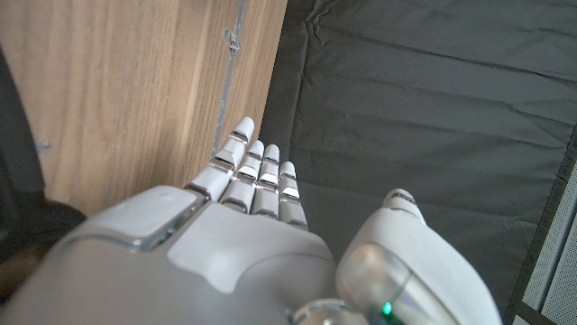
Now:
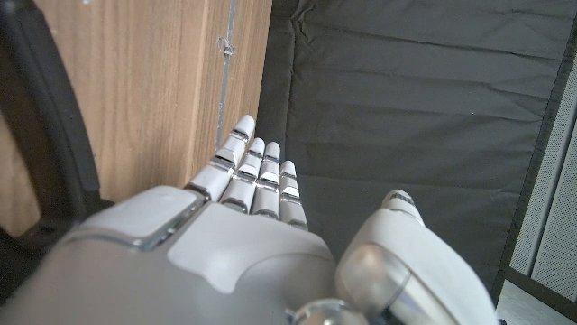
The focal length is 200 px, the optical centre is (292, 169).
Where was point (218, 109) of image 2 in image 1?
[219, 107]
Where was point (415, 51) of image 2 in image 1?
[433, 63]
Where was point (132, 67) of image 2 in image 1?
[112, 46]
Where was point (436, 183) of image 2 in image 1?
[447, 205]
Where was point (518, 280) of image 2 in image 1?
[529, 316]
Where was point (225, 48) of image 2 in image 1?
[231, 42]
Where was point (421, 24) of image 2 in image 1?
[441, 36]
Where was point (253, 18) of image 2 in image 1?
[265, 16]
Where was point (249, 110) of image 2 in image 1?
[254, 111]
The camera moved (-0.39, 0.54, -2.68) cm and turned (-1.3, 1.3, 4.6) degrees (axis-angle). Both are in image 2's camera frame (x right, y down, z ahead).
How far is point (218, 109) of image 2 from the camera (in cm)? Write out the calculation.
Same point in image 1: (219, 107)
Lens distortion: small
Without the rotation = (219, 107) rotated by (1.3, -1.3, -4.6) degrees = (208, 108)
Disparity in x = 208 − 218 = -10 px
Pixels from centre = 208 − 292 = -84 px
Depth = (focal length × move right − pixels from centre × move ahead) ÷ disparity = (200 × (-0.39) − (-84) × (-2.68)) ÷ (-10) = (-78 − 225.12) ÷ (-10) = -303.12 ÷ (-10) = 30.3 cm
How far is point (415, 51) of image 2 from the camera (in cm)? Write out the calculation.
Same point in image 1: (433, 63)
Lens distortion: small, but non-square pixels can throw off triangulation
Estimated depth ≈ 56.4 cm
